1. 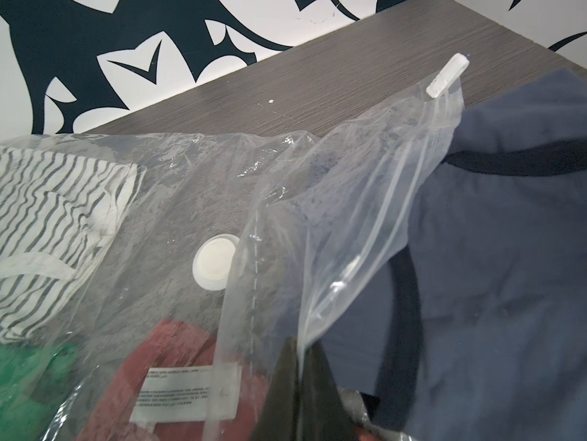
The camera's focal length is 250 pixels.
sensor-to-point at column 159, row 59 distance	398 mm
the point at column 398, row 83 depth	361 mm
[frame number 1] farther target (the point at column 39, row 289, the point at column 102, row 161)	the point at column 102, row 161
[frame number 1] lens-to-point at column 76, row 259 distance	272 mm
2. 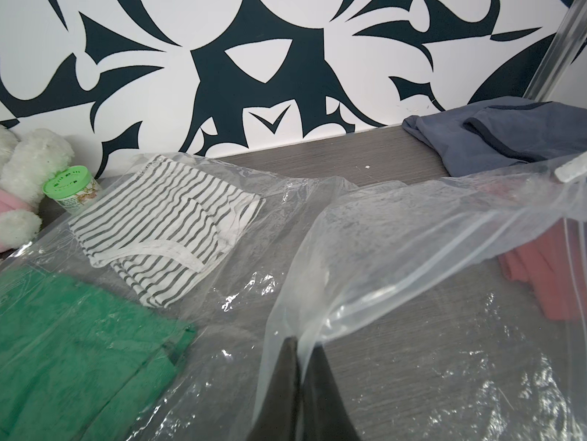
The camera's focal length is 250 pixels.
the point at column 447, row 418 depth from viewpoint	221 mm
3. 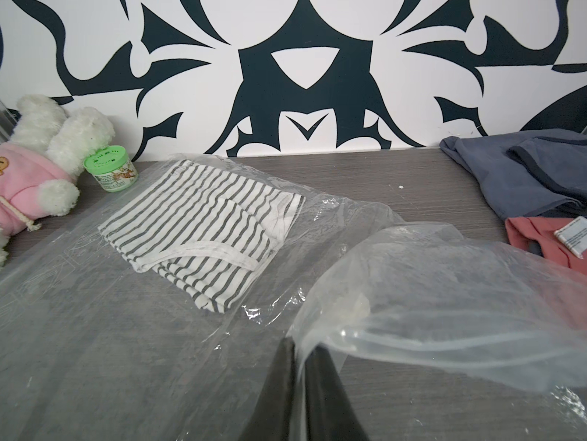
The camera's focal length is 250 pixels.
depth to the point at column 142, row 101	465 mm
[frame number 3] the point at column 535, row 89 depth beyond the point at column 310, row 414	405 mm
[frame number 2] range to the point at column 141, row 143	500 mm
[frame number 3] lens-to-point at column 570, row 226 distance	317 mm
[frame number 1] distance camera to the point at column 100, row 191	310 mm
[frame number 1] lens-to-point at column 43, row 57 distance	341 mm
